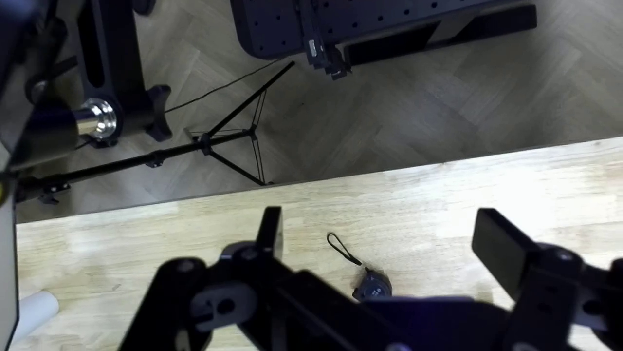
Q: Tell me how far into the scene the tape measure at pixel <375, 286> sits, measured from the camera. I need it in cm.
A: 65.1cm
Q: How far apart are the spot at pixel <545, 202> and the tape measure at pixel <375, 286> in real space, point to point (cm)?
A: 32.0cm
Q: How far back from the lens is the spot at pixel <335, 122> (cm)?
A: 131.6cm
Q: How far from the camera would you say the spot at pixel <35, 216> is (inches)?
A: 67.1in
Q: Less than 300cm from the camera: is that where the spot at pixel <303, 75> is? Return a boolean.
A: true
